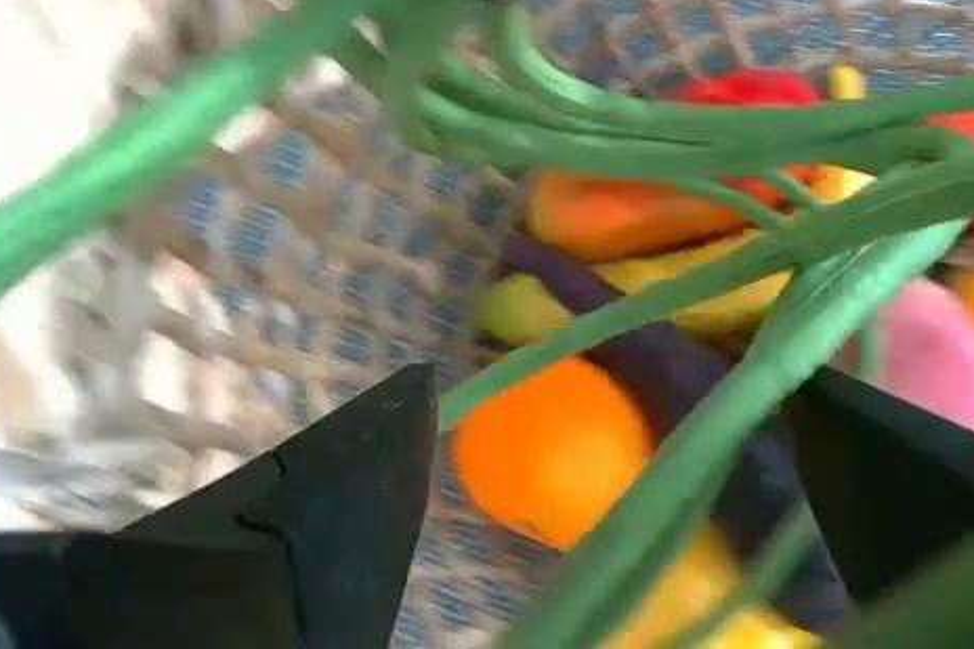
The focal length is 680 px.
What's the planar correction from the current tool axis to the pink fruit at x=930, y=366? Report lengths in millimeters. It's 105 mm right and 45 mm down in the gripper's frame.
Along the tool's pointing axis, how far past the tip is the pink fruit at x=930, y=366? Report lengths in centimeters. Around 8.9 cm forward.
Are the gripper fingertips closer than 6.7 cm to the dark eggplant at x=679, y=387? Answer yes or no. no
